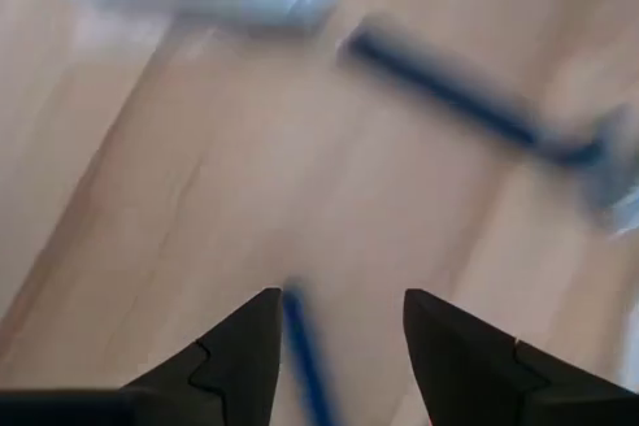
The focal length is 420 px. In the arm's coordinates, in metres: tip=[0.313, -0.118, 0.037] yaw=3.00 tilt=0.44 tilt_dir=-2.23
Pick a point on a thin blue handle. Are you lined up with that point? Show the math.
Thin blue handle: pixel (311, 377)
Going straight down, the gripper lands at: (308, 294)
Error right in the image ≈ 0.001 m
Error up in the image ≈ -0.031 m
Image right, in the arm's axes = (cos(yaw), sin(yaw)) = (cos(3.00), sin(3.00)) = (-0.990, 0.141)
Image up, in the arm's axes = (-sin(yaw), cos(yaw)) = (-0.141, -0.990)
Move = error right × image right + error up × image up = 0.001 × (-0.990, 0.141) + (-0.031) × (-0.141, -0.990) = (0.003, 0.031) m
New position = tip + move = (0.313, -0.118) + (0.003, 0.031) = (0.316, -0.087) m
Length of the move = √(0.003² + 0.031²) = 0.031 m
Lined up (within 0.02 m)? 0.031 ≥ 0.02, so no
